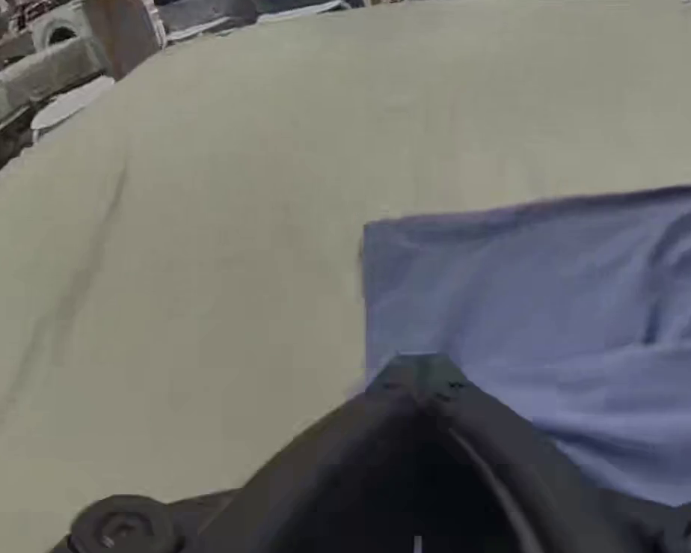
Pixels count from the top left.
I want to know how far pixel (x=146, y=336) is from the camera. Depth: 30.2 cm.
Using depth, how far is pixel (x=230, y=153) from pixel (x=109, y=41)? Approximately 223.1 cm.
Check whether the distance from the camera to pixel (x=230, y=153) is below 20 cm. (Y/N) N.
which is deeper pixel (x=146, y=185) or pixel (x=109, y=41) Pixel (x=109, y=41) is the more distant one.
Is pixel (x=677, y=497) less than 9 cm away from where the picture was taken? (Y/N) N.
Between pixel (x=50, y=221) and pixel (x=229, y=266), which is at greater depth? I think pixel (x=50, y=221).
